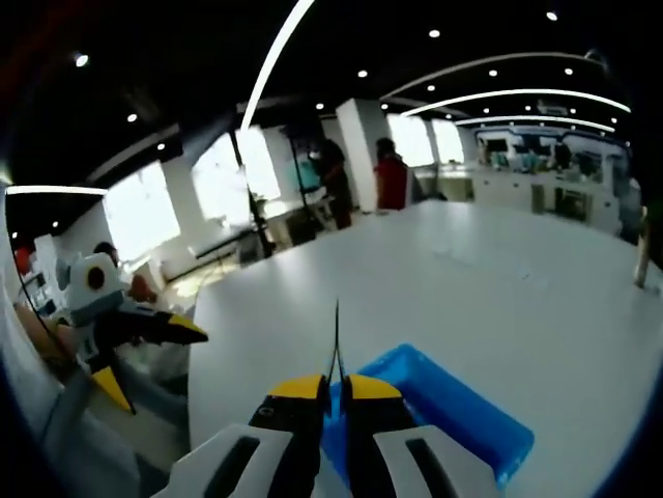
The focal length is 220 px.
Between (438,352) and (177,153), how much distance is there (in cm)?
450.9

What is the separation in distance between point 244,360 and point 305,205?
1.713 meters

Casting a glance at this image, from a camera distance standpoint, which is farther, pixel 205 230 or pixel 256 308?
pixel 205 230

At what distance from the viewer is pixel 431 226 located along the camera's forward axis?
68.8 cm

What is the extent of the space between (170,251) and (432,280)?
4351mm

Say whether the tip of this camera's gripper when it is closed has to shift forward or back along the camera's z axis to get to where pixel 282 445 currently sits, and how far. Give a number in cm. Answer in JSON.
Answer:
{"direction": "back", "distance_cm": 8.0}

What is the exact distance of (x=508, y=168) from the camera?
3142mm

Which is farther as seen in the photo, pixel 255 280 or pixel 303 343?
pixel 255 280

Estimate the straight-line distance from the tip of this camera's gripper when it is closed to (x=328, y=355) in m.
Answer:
0.172

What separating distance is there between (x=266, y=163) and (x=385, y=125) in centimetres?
229.3

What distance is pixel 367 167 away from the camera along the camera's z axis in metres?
3.464

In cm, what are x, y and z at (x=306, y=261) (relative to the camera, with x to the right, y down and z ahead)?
(-8.2, -1.1, 64.1)

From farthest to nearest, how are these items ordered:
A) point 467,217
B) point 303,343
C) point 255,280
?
point 467,217 → point 255,280 → point 303,343

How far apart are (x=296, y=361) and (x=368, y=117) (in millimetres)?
3920

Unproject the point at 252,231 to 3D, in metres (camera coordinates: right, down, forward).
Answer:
(-0.301, -0.125, 0.766)

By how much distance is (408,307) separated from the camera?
343mm

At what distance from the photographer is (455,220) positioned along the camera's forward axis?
700 mm

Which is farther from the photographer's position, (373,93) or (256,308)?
(373,93)

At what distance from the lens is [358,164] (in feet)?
11.898

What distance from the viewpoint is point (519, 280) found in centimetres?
30.7

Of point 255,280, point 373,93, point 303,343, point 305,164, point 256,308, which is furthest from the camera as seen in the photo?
point 373,93

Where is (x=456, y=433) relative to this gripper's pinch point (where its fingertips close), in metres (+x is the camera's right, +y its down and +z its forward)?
(0.109, 0.092, 0.010)

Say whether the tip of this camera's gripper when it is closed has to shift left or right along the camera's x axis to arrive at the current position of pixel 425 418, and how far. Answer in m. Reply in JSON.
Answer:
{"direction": "right", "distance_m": 0.085}

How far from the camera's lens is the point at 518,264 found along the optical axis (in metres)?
0.353

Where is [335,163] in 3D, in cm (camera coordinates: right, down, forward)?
(1.1, -108.5, 215.6)

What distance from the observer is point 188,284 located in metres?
3.072

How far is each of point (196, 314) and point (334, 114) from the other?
4598mm
